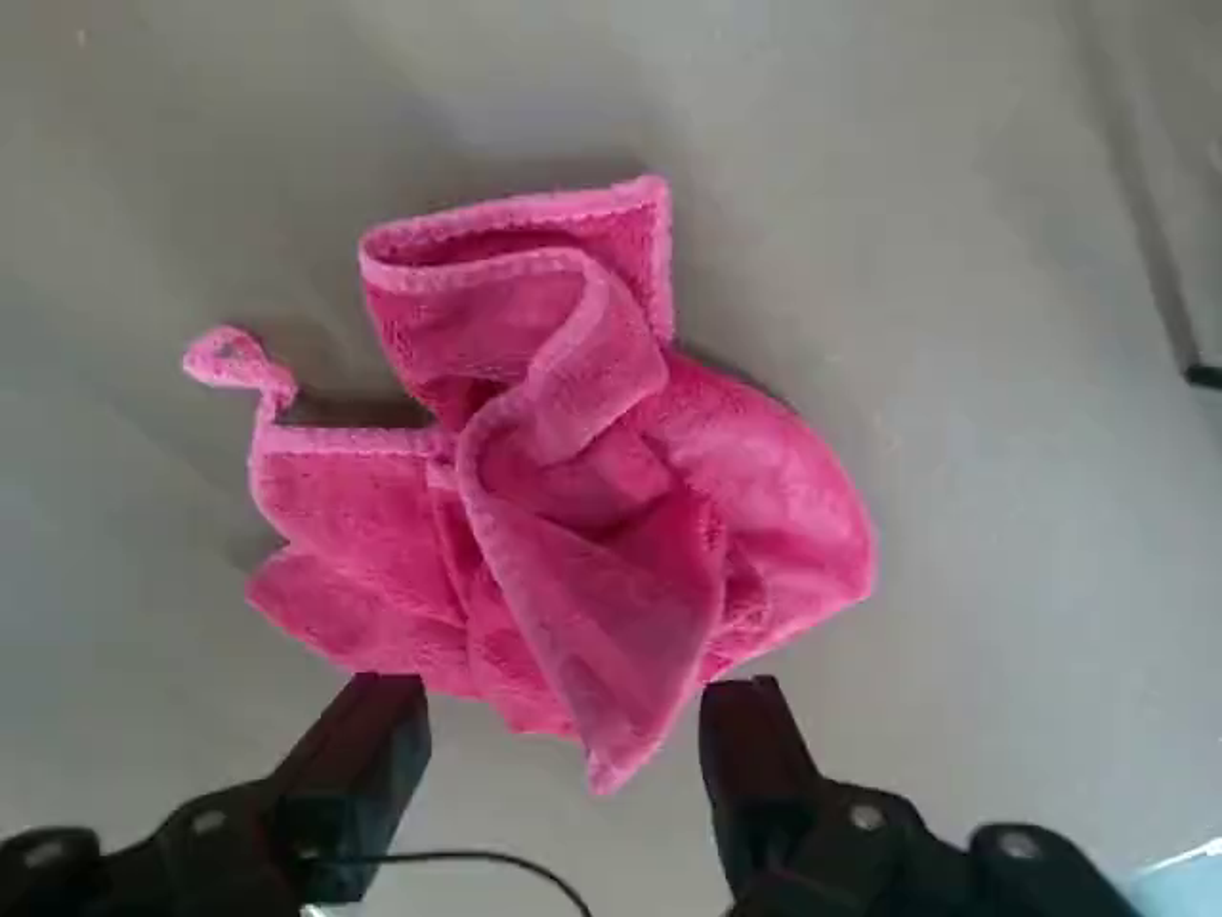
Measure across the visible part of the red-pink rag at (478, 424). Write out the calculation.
Physical size ≈ 12.5 cm
Edges: (363, 239), (667, 729)
Size in pixels = √((667 - 363)² + (729 - 239)²) = 577 px
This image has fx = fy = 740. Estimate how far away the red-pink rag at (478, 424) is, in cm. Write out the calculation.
Depth = focal length · physical size / size in pixels = 740 · 12.5 / 577 = 16.0 cm
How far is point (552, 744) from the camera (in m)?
0.243
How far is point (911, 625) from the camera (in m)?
0.226
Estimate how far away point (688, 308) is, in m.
0.174
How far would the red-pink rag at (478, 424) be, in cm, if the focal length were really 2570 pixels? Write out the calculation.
Depth = focal length · physical size / size in pixels = 2570 · 12.5 / 577 = 55.7 cm
